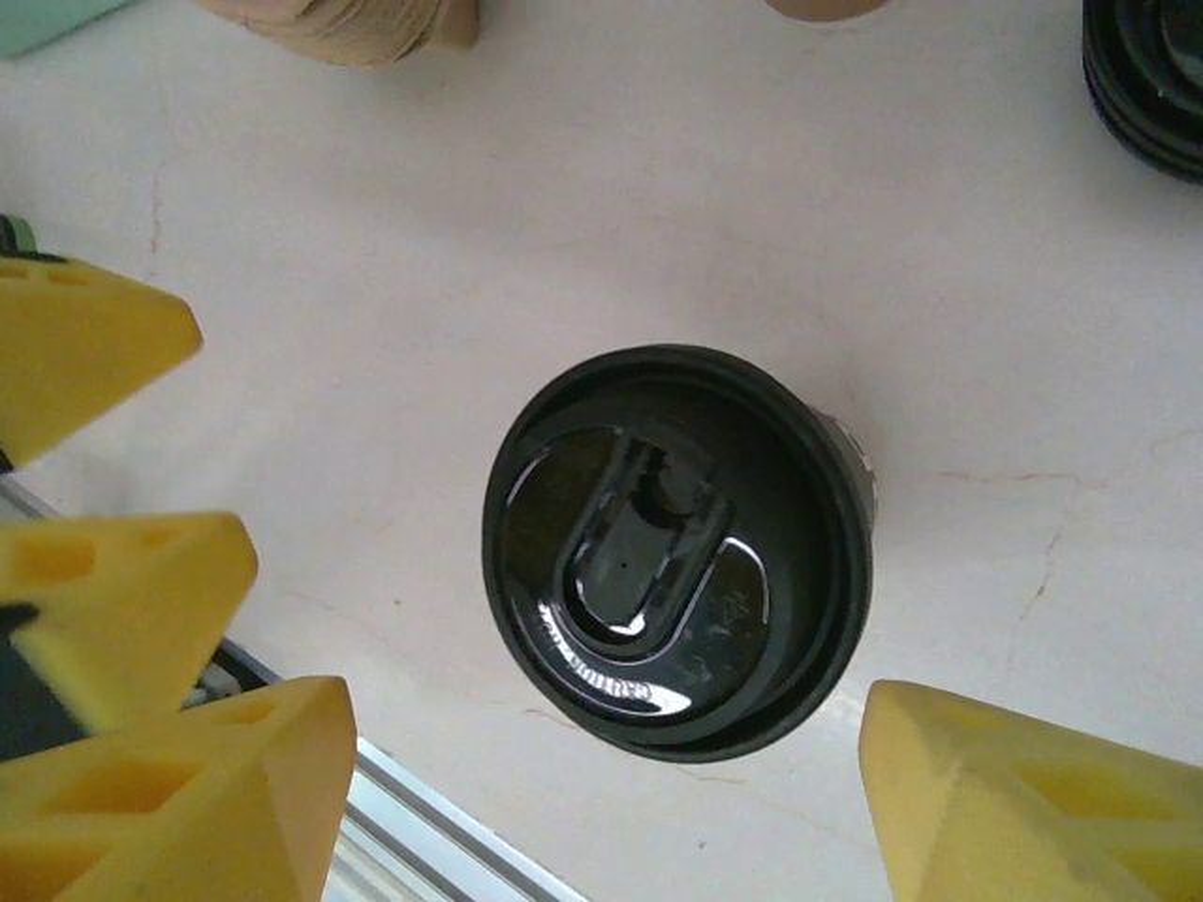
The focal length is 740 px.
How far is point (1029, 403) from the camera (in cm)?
21.6
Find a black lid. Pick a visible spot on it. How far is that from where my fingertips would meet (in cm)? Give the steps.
Where the fingertips would meet: at (608, 715), depth ≈ 9.4 cm
Black lid: at (679, 512), depth ≈ 14.1 cm
Ahead = object depth − fingertip depth = 14.1 − 9.4 = 4.7 cm
Right of the fingertips ≈ 1.4 cm
Down from the fingertips ≈ -2.2 cm
Distance = √(ahead² + right² + down²) = √(4.7² + 1.4² + (-2.2)²) = 5.4 cm
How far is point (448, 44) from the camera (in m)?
0.295
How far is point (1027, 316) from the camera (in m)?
0.215
